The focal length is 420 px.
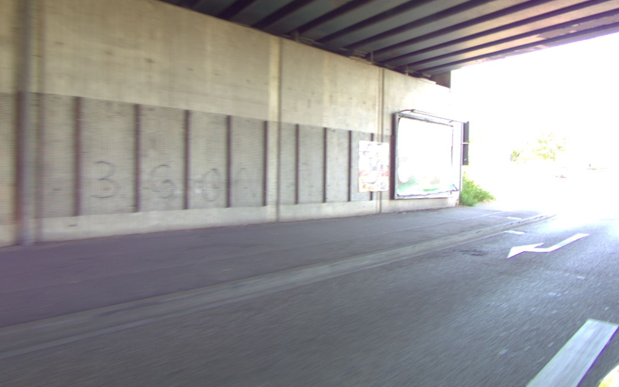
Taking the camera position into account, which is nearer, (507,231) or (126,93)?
(126,93)

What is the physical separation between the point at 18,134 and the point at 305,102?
21.5 ft

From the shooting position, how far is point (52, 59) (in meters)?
6.65

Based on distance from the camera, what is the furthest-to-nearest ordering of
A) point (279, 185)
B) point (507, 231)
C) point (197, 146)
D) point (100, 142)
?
1. point (507, 231)
2. point (279, 185)
3. point (197, 146)
4. point (100, 142)

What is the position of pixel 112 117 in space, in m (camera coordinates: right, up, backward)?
(-3.62, 1.34, -7.37)

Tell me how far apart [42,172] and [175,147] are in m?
2.48

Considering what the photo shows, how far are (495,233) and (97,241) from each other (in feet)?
29.9

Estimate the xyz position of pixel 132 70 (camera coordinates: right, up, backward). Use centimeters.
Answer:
(-337, 224, -761)

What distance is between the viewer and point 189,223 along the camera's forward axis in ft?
28.4

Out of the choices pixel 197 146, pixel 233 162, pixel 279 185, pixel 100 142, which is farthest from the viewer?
pixel 279 185

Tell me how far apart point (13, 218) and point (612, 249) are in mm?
10949

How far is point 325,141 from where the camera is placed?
37.6ft

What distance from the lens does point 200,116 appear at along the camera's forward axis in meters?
8.68

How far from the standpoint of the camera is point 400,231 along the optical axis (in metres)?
9.46

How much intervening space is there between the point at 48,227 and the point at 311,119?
6.67m

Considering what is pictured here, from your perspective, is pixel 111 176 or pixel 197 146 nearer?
pixel 111 176

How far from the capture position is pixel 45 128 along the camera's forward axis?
6625mm

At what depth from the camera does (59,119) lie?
22.1ft

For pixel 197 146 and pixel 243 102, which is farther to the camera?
pixel 243 102

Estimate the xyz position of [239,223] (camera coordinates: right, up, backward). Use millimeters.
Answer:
(-1593, -667, -9473)

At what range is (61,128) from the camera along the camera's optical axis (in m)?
6.80

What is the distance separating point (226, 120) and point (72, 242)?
3966 mm

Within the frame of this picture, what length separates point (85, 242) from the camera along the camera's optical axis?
6723 millimetres
